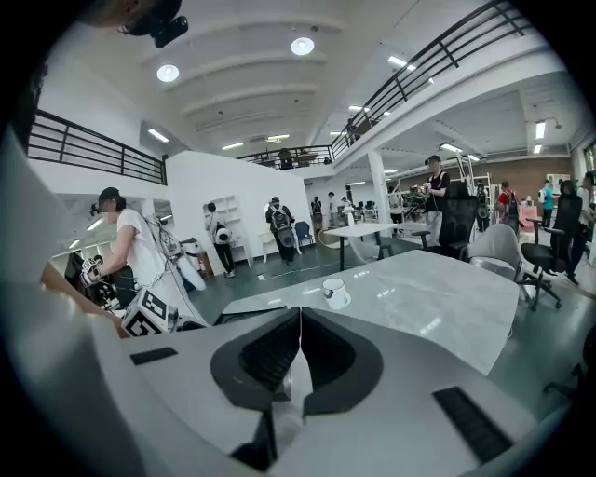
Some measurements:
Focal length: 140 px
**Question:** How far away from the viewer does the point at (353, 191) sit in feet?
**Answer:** 19.5 feet

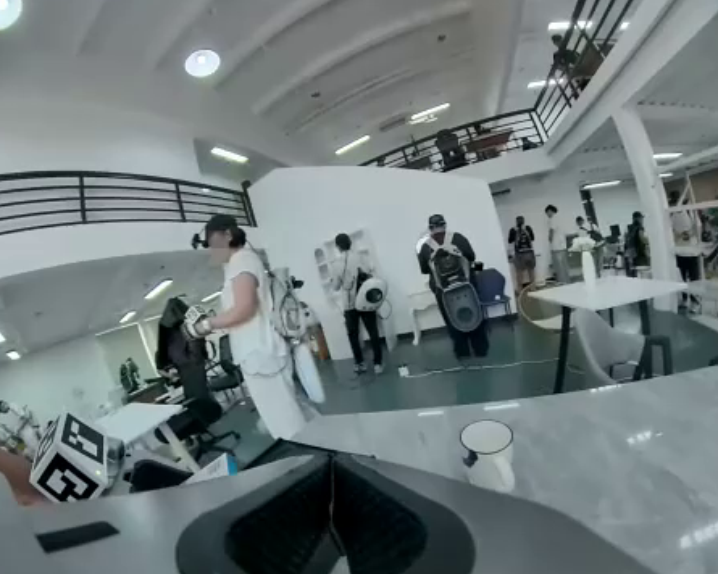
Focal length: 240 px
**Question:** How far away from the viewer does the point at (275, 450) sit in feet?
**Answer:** 1.4 feet

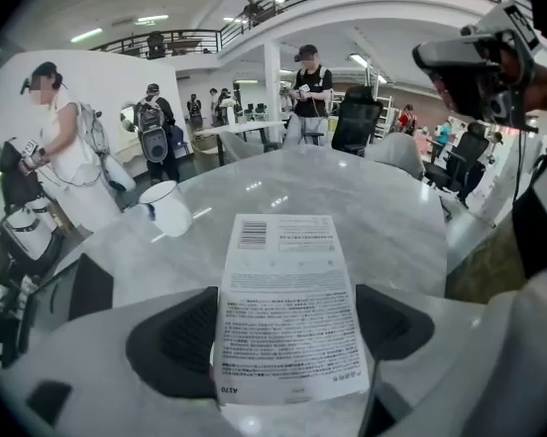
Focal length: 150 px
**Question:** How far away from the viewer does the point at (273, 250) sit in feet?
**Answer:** 0.8 feet

